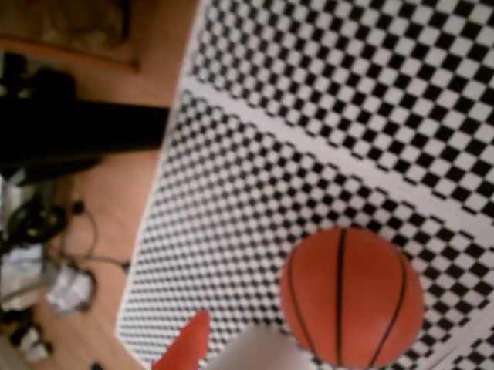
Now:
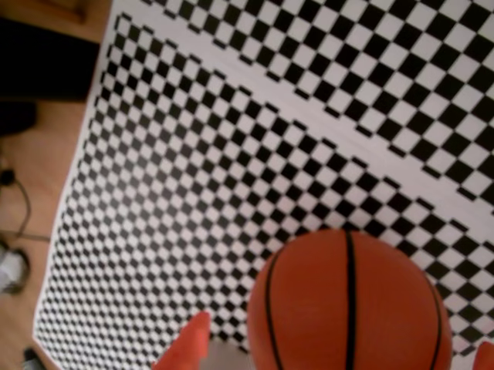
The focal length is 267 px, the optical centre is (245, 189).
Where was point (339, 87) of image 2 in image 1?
[336, 127]
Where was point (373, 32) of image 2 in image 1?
[356, 90]
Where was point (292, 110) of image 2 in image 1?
[304, 145]
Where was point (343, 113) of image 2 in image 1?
[340, 145]
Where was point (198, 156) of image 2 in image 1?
[240, 182]
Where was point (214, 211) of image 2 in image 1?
[253, 221]
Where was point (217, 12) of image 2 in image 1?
[249, 85]
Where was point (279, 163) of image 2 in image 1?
[299, 183]
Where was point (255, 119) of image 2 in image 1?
[279, 153]
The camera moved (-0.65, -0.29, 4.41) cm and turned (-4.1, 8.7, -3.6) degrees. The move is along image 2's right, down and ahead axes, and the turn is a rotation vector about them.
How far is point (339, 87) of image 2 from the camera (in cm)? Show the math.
In image 1: (336, 127)
Lens distortion: small
With the camera's turn undone = (336, 127) rotated by (4.1, -8.7, 3.6) degrees = (298, 114)
Parallax in x = 298 - 339 = -41 px
Pixels from centre = 298 - 245 = 53 px
Depth = (focal length * move right - pixels from centre * move ahead) / parallax = (267 * (-0.65) - 53 * 4.41) / (-41) = (-173.55 - 233.73) / (-41) = -407.28 / (-41) = 9.9 cm
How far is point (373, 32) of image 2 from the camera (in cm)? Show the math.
In image 1: (356, 90)
Lens distortion: small
With the camera's turn undone = (356, 90) rotated by (4.1, -8.7, 3.6) degrees = (320, 79)
Parallax in x = 320 - 373 = -53 px
Pixels from centre = 320 - 245 = 75 px
Depth = (focal length * move right - pixels from centre * move ahead) / parallax = (267 * (-0.65) - 75 * 4.41) / (-53) = (-173.55 - 330.75) / (-53) = -504.3 / (-53) = 9.5 cm
